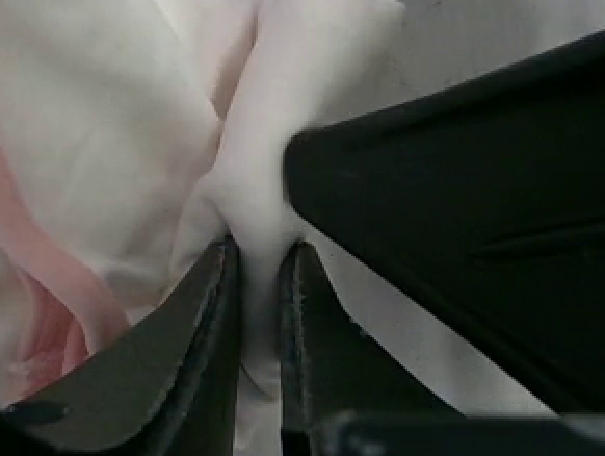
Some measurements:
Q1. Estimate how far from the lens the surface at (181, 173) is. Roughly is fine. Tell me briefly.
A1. The distance between the lens and the surface at (181, 173) is 15 cm.

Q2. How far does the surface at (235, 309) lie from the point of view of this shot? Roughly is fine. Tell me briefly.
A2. The surface at (235, 309) has a depth from the camera of 12 cm.

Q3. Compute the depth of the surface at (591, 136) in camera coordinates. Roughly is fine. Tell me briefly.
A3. The z-distance from the camera to the surface at (591, 136) is 11 cm.

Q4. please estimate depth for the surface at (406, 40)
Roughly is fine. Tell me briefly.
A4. The camera sees the surface at (406, 40) at a depth of 18 cm.

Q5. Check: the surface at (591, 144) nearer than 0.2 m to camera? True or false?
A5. true

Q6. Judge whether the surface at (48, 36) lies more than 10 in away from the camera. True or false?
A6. false

